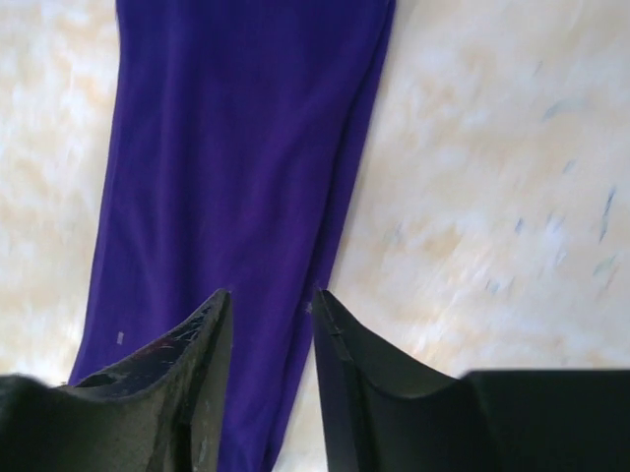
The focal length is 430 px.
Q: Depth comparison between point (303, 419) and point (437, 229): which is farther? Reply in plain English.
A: That would be point (303, 419).
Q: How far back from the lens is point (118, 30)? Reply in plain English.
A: Maybe 23.2 cm.
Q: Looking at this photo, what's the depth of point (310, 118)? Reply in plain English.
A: 22.3 cm or so.
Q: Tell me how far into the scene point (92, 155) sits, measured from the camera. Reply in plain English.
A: Roughly 25.2 cm from the viewpoint.
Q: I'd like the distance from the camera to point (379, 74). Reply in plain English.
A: Around 21.6 cm.
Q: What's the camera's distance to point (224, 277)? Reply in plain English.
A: About 23.7 cm from the camera.
